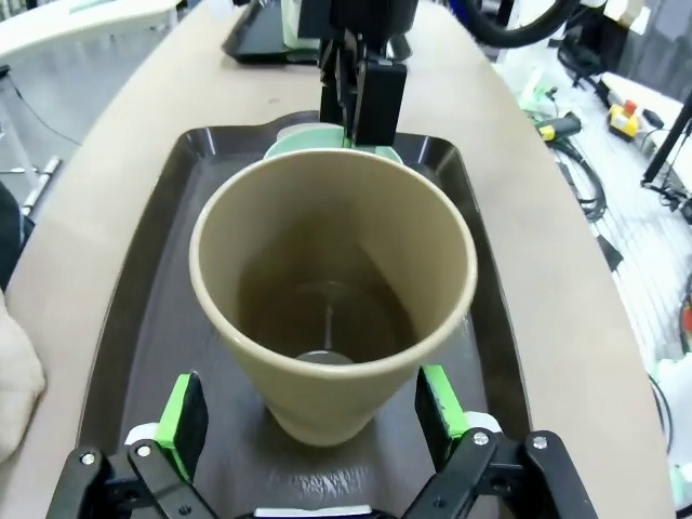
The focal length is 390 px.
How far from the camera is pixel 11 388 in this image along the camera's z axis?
21.1cm

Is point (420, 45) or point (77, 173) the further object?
point (420, 45)

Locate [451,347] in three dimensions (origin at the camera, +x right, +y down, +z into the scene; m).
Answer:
(0.083, 0.059, 0.277)

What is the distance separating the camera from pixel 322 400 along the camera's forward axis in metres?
0.111

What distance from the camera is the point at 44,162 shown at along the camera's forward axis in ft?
5.766

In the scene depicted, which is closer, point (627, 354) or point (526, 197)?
point (627, 354)

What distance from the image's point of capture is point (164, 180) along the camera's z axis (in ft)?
1.083

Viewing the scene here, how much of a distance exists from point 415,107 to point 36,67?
6.932 ft

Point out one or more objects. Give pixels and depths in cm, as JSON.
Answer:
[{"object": "brown tray", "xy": [142, 314], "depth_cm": 27.2}]

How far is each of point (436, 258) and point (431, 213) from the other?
0.015m

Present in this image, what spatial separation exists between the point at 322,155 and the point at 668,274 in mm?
723

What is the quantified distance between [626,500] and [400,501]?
18.9 centimetres

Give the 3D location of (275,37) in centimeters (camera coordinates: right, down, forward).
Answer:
(-10.8, -39.5, 58.6)

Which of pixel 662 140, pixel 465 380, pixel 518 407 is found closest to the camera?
pixel 518 407

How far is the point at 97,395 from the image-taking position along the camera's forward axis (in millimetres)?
216

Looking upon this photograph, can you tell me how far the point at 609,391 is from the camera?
26.1 cm

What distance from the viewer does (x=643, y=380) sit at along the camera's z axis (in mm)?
266

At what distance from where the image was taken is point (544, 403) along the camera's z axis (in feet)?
0.840
